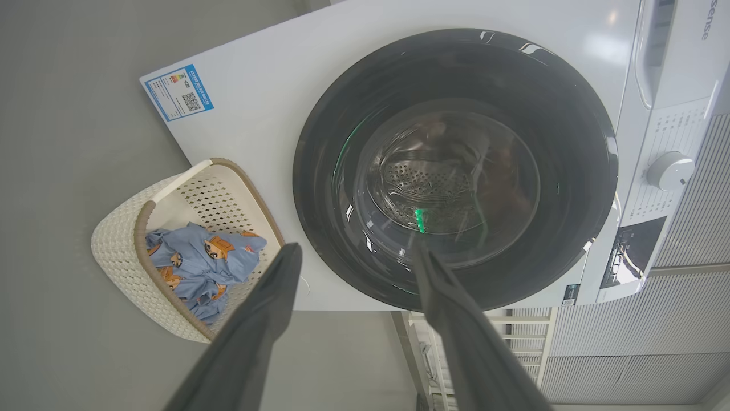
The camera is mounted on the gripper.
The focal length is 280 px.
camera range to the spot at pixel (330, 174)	0.44 m
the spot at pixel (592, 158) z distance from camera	0.35 m
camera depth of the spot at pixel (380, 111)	0.38 m
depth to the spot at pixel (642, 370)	1.87 m
